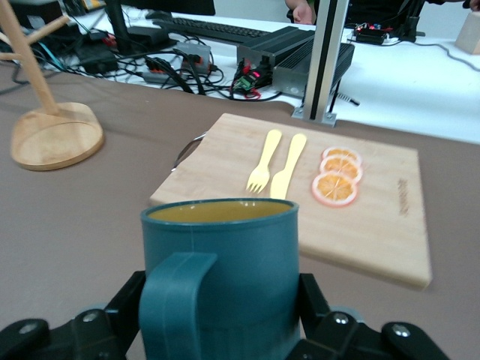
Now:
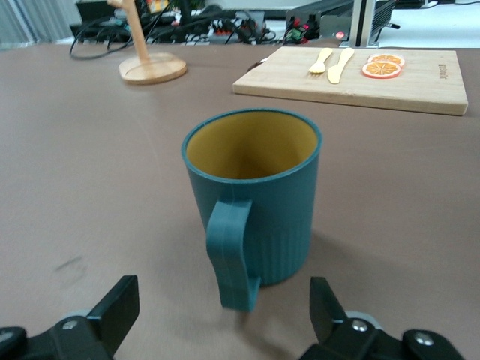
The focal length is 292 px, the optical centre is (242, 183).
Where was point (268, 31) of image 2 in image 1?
[215, 69]
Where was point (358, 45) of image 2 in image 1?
[312, 117]
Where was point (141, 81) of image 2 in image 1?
[36, 166]
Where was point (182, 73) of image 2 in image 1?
[95, 151]
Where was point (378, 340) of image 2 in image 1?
on the gripper
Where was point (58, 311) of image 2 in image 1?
out of view
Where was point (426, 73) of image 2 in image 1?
[385, 200]
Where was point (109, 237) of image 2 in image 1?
out of view
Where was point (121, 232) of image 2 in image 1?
out of view
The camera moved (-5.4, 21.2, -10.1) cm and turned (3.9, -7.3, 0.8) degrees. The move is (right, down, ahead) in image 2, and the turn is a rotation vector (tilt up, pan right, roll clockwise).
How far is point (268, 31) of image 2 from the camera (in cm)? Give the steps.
Same point in image 1: (215, 69)
Lens distortion: small
Without the rotation = (215, 69) rotated by (-3.9, 7.3, -0.8) degrees = (251, 92)
Shift in y = 92 − 31 = 61 px
Pixels from centre = 92 − 183 = -91 px
Depth = (focal length × move down − pixels from centre × move ahead) / shift = (292 × 21.2 − (-91) × (-10.1)) / 61 = (6190.4 − 919.1) / 61 = 5271.3 / 61 = 86.4 cm
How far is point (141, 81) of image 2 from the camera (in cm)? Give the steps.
Same point in image 1: (36, 166)
Lens distortion: small
Without the rotation = (36, 166) rotated by (-3.9, 7.3, -0.8) degrees = (88, 189)
Shift in y = 189 − 81 = 108 px
Pixels from centre = 189 − 183 = 6 px
Depth = (focal length × move down − pixels from centre × move ahead) / shift = (292 × 21.2 − 6 × (-10.1)) / 108 = (6190.4 − (-60.6)) / 108 = 6251 / 108 = 57.9 cm
